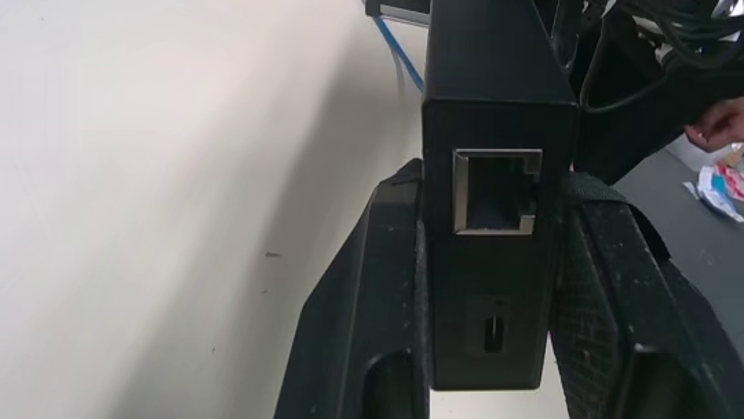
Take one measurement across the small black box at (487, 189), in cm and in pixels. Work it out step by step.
Real size ~ 1.9 cm
Edge pixels: (423, 189), (560, 191)
Size in the image = sqrt((560 - 423)**2 + (191 - 189)**2) = 137 px
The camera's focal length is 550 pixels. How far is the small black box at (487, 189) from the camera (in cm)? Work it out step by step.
Depth = focal length * real size / size in the image = 550 * 1.9 / 137 = 7.6 cm
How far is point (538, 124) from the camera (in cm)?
7.3
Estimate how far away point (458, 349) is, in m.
0.088
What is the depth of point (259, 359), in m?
0.188
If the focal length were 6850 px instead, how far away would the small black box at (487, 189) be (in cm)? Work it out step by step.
Depth = focal length * real size / size in the image = 6850 * 1.9 / 137 = 95.0 cm
